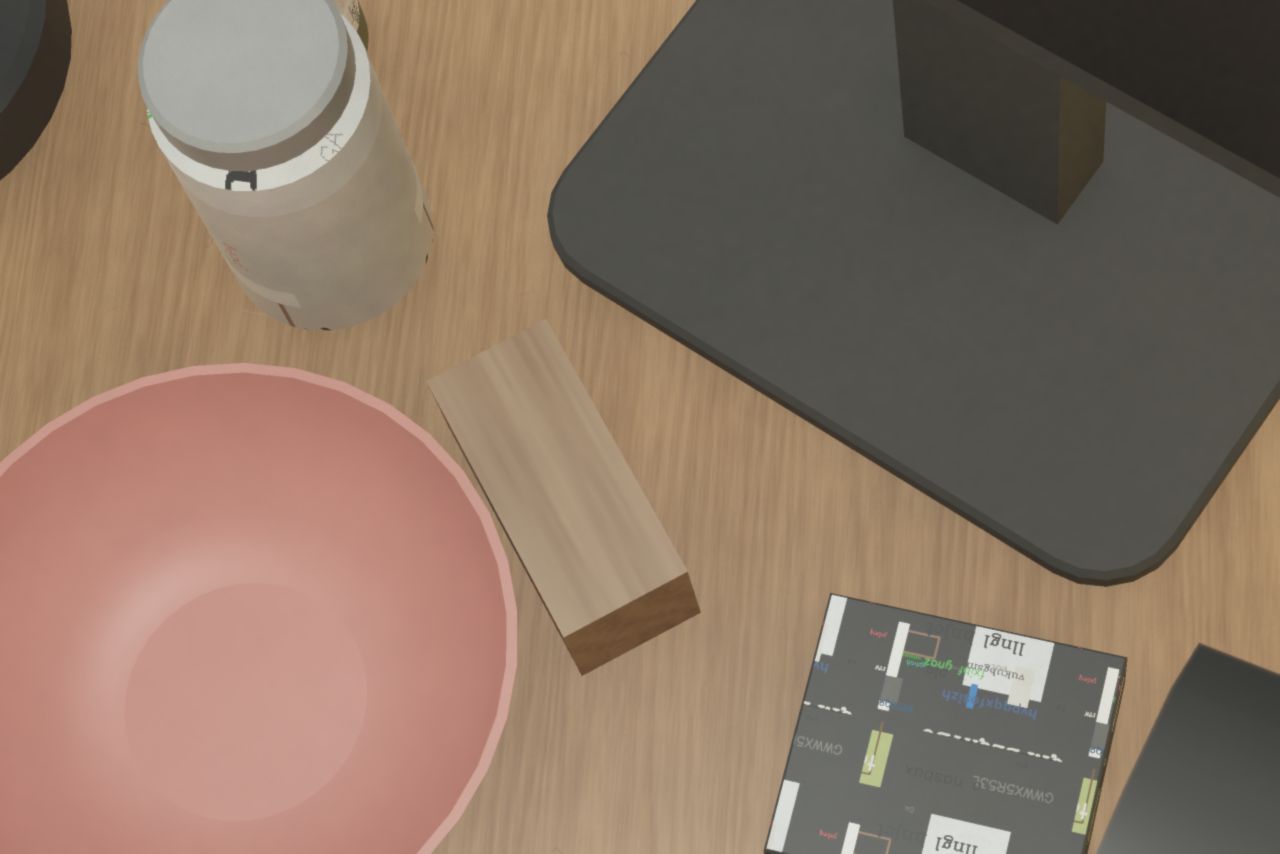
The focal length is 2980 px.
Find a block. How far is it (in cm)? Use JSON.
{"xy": [565, 497], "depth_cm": 84.5}
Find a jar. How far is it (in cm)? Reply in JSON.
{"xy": [288, 155], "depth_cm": 81.2}
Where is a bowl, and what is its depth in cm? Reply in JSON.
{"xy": [245, 623], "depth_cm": 87.8}
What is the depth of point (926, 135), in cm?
89.3
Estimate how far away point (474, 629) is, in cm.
84.5
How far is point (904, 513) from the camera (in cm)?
87.0
